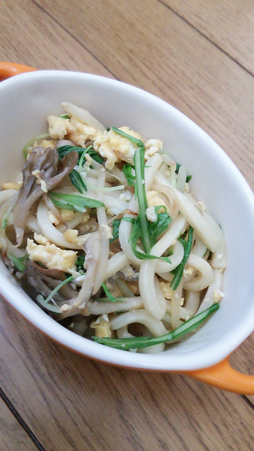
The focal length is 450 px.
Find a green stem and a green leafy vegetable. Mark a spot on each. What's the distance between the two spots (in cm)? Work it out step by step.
Green stem: at (161, 339), depth ≈ 21.0 cm
Green leafy vegetable: at (143, 205), depth ≈ 21.1 cm
Gap across the image ≈ 6.4 cm
Depth gap = 21.1 - 21.0 = 0.1 cm
Total distance = √(gap across the image² + depth gap²) = √(6.4² + 0.1²) = 6.4 cm
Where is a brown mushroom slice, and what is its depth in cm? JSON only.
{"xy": [34, 188], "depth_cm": 21.9}
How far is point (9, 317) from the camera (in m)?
0.238
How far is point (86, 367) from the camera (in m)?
0.234
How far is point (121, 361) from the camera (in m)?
0.181
